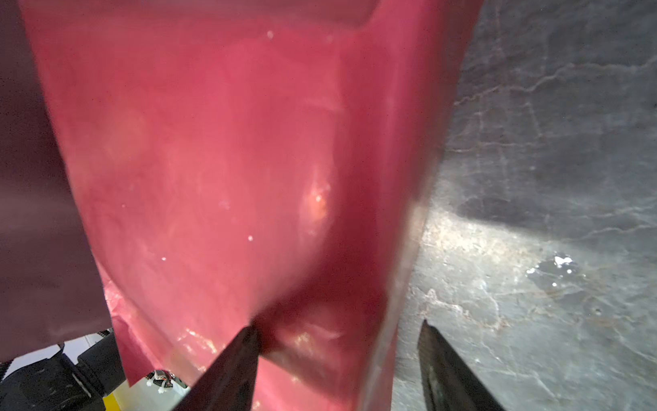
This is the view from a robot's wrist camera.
Is it more than 1.6 inches from the camera to the surface at column 43, row 71? True or false? Answer: true
What's the straight distance from the surface at column 150, row 199 over to the surface at column 634, row 7? Answer in inches. Answer: about 6.2 inches
Is the surface at column 150, row 199 less than 5 inches from the camera? True or false? Answer: true
